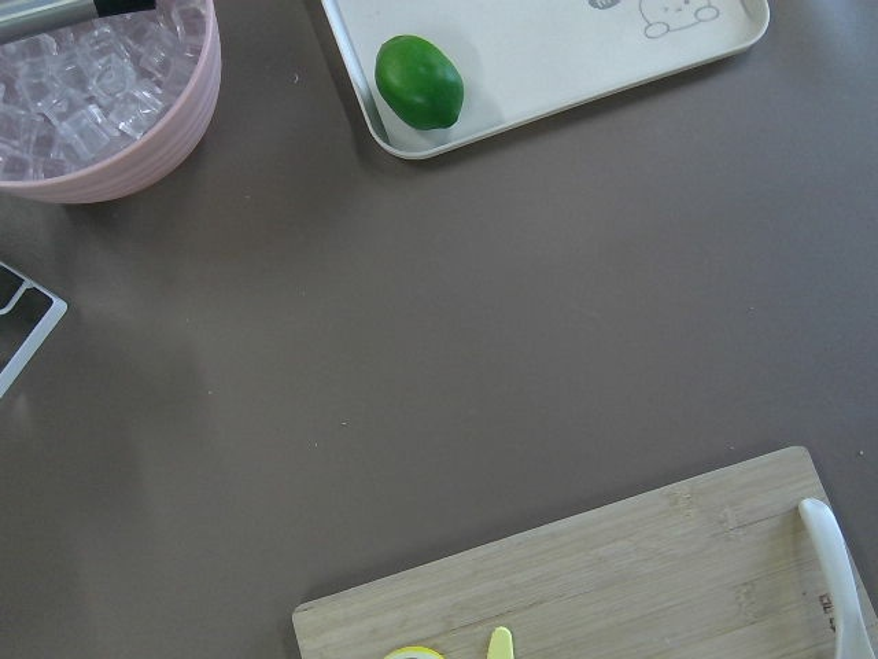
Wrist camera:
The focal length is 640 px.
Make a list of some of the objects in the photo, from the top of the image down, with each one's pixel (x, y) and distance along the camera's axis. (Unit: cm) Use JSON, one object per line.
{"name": "clear ice cube", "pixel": [39, 47], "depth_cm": 40.0}
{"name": "clear ice cube", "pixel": [159, 52], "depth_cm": 40.3}
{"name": "white tray", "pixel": [520, 62], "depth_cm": 46.6}
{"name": "clear ice cube", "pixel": [67, 67], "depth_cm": 40.0}
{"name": "clear ice cube", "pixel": [114, 76], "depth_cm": 39.9}
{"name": "clear ice cube", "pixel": [34, 84], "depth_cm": 39.7}
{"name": "green lime", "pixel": [423, 87], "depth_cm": 41.4}
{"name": "clear ice cube", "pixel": [140, 107], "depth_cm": 39.4}
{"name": "clear ice cube", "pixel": [58, 110], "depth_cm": 39.5}
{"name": "clear ice cube", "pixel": [85, 131], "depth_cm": 39.2}
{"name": "pink bowl", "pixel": [158, 153], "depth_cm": 38.2}
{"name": "clear ice cube", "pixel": [14, 166], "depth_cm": 38.8}
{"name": "clear ice cube", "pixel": [43, 168], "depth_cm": 39.0}
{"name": "black and silver object", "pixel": [29, 312], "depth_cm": 42.3}
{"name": "white spoon", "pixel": [819, 521], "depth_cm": 36.9}
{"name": "wooden cutting board", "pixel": [722, 563], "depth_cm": 37.8}

